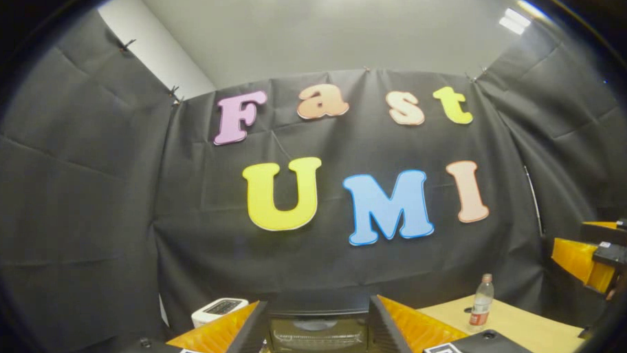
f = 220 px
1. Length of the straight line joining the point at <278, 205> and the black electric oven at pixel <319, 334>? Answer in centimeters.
The distance is about 61.9 centimetres.
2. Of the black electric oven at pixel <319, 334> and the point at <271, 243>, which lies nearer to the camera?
The black electric oven at pixel <319, 334> is closest.
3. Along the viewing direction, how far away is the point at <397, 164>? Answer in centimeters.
Roughly 96.8 centimetres.
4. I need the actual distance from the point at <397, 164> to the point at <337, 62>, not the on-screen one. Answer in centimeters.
~190.4 centimetres
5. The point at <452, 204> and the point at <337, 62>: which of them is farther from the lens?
That's the point at <337, 62>.
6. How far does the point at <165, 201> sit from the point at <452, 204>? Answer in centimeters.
I'd say 141.0 centimetres.
